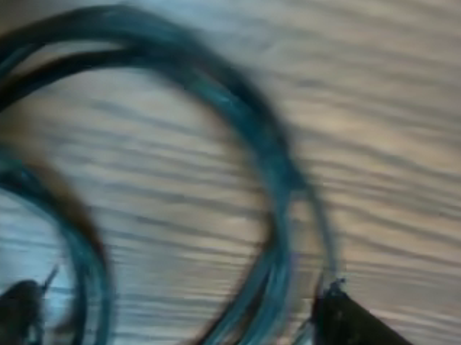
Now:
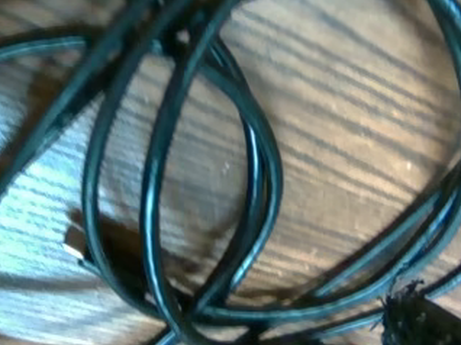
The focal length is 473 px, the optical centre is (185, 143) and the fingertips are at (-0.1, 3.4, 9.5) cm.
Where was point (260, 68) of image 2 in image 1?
[51, 164]
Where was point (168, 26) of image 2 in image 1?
out of view
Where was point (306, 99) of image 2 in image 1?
[107, 181]
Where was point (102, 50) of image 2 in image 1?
out of view
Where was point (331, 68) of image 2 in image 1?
[121, 148]
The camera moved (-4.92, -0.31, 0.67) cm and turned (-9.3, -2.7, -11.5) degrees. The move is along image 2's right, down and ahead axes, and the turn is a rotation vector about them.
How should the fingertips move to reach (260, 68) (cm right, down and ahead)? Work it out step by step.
Same point in image 1: (51, 164)
Lens distortion: small
Corrected for the turn = (51, 164) rotated by (9.3, 2.7, 11.5) degrees = (80, 63)
Parallax in x = 80 - 260 = -180 px
Pixels from centre = 80 - 185 = -105 px
Depth = (focal length * move right - pixels from centre * move ahead) / parallax = (473 * (-4.92) - (-105) * 0.67) / (-180) = (-2327.16 - (-70.35)) / (-180) = -2256.81 / (-180) = 12.5 cm
Right of the camera = (x - centre x) * depth / focal length = (260 - 185) * 12.5 / 473 = 2.0 cm
Down from the camera = (y - centre y) * depth / focal length = (68 - 143) * 12.5 / 473 = -2.0 cm
Offset = (right, down, depth) - fingertips = (2.0, -2.0, 12.5) - (-0.1, 3.4, 9.5) = (2.1, -5.4, 3.0) cm
Between the fingers? no
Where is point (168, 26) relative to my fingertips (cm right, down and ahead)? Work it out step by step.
Same point in image 1: out of view, so can't triangulate
Estimated depth ~ 10.9 cm
Right of the camera = (x - centre x) * depth / focal length = (168 - 185) * 10.9 / 473 = -0.4 cm
Down from the camera = (y - centre y) * depth / focal length = (26 - 143) * 10.9 / 473 = -2.7 cm
Offset = (right, down, depth) - fingertips = (-0.4, -2.7, 10.9) - (-0.1, 3.4, 9.5) = (-0.3, -6.1, 1.4) cm
Between the fingers? no
